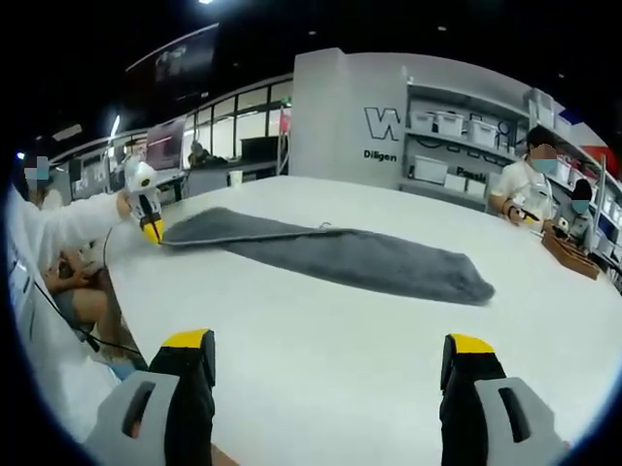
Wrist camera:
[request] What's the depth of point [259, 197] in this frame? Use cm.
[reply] 79.3
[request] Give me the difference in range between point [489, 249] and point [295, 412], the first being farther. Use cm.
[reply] 31.5
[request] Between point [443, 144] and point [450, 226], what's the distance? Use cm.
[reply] 226.0
